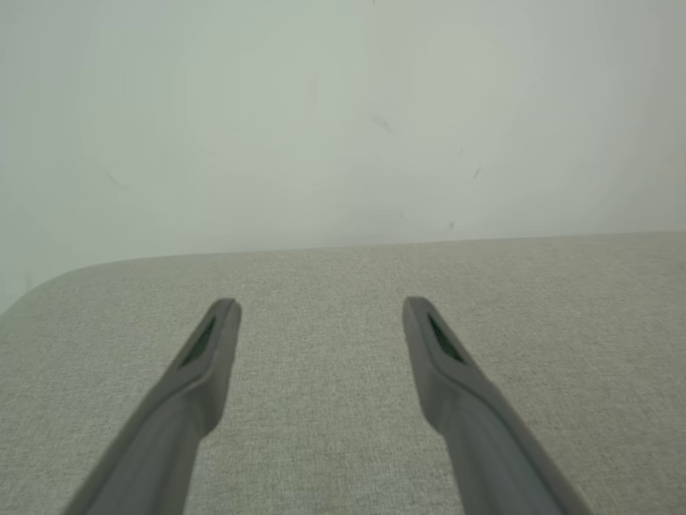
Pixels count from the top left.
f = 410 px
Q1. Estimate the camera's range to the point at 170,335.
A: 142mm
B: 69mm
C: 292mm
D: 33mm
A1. C

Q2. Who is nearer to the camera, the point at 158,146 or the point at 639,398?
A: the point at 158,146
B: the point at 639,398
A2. B

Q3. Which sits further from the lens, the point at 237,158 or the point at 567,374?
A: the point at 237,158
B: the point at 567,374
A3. A

